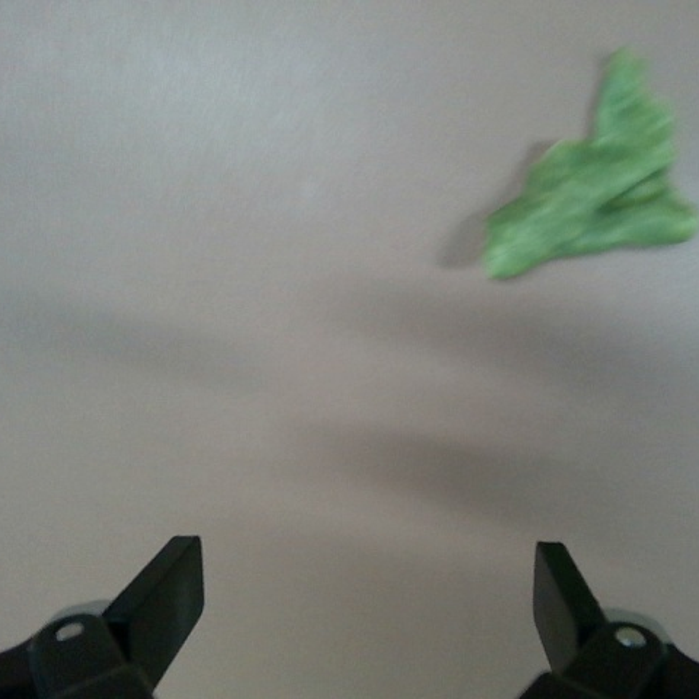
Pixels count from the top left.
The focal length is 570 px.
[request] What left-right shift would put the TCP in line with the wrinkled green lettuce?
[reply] 108 mm to the right.
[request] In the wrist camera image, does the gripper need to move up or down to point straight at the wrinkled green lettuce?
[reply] Shift up, then it points at the wrinkled green lettuce.
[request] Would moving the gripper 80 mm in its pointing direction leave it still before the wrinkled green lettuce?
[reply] Yes.
